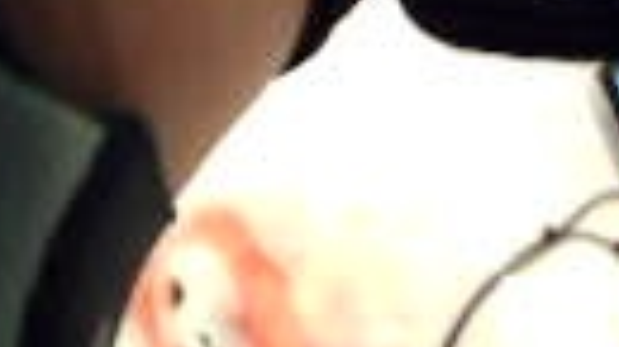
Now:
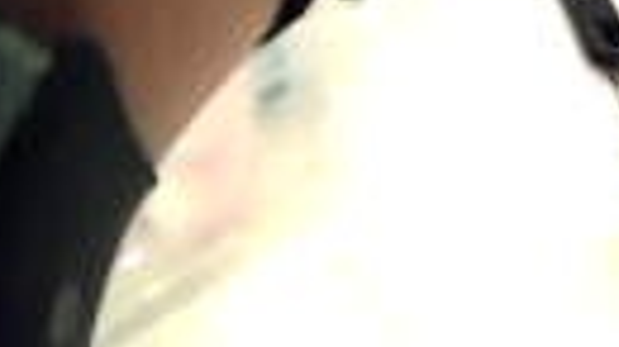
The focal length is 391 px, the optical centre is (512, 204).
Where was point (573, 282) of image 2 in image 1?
[498, 98]
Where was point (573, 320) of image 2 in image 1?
[495, 138]
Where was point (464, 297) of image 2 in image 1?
[373, 97]
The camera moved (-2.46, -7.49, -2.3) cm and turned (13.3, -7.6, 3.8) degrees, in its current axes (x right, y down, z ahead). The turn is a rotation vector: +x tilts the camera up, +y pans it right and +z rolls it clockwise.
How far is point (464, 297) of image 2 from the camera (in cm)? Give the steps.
In image 1: (373, 97)
Lens distortion: too large to triangulate
Estimated depth ≈ 27.9 cm
